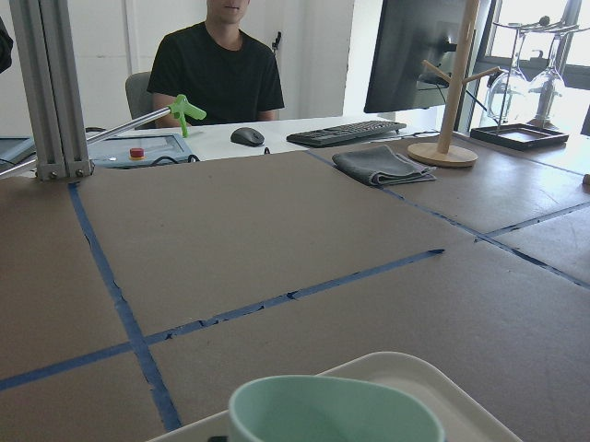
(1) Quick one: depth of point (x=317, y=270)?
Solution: That's 415 millimeters.
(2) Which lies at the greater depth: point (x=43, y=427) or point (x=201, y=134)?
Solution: point (x=201, y=134)
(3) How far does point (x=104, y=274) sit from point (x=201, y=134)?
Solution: I'd say 984 millimeters.
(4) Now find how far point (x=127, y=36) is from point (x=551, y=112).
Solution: Approximately 2176 millimeters.
